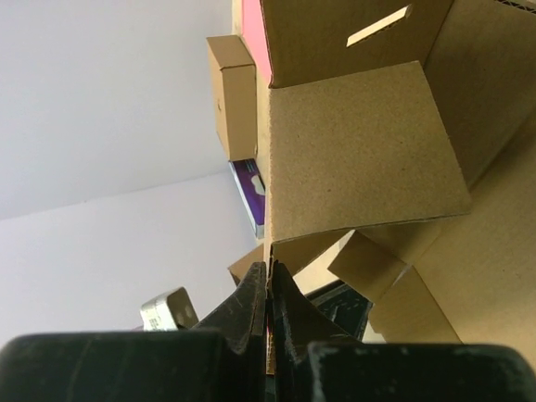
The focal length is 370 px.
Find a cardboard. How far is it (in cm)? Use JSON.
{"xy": [231, 62], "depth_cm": 52.3}
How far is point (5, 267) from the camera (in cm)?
84.5
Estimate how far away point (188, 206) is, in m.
0.97
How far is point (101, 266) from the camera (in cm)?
87.7
